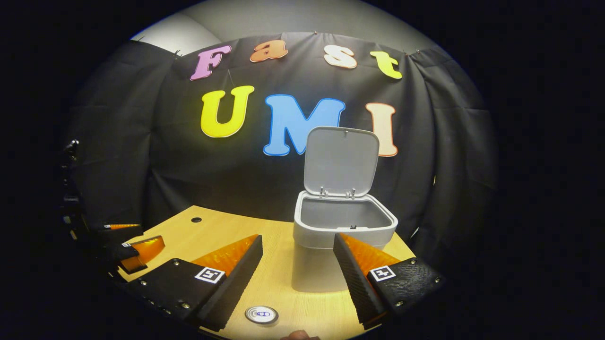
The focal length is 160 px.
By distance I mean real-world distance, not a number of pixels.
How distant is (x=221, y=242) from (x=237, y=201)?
268 mm

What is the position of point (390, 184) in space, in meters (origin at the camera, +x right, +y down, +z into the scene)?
(0.458, 0.063, 0.654)

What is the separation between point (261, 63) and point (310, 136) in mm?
617

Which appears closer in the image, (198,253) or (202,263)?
(202,263)

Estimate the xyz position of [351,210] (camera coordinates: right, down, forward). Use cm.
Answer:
(15.3, 12.1, 40.7)

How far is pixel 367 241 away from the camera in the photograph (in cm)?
21.2

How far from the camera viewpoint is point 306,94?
588mm

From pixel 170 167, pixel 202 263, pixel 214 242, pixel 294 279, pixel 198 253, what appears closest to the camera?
pixel 202 263

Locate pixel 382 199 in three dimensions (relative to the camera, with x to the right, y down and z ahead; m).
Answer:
(0.421, 0.145, 0.668)

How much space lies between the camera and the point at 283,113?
0.602 metres

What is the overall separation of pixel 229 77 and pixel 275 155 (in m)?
0.542

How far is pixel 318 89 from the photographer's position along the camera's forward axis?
58.4 cm

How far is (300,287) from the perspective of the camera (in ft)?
0.874

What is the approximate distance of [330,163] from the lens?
14.69 inches

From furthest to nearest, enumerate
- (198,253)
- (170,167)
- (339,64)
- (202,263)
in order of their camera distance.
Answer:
(170,167) > (339,64) > (198,253) > (202,263)

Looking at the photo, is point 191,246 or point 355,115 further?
point 355,115

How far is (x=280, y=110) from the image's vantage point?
599 mm

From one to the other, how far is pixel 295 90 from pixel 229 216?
29.18 inches

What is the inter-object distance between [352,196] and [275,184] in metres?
0.365

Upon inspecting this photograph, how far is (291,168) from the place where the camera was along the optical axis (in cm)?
65.0

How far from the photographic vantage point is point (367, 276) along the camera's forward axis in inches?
2.51

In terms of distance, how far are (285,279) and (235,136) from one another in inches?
25.90
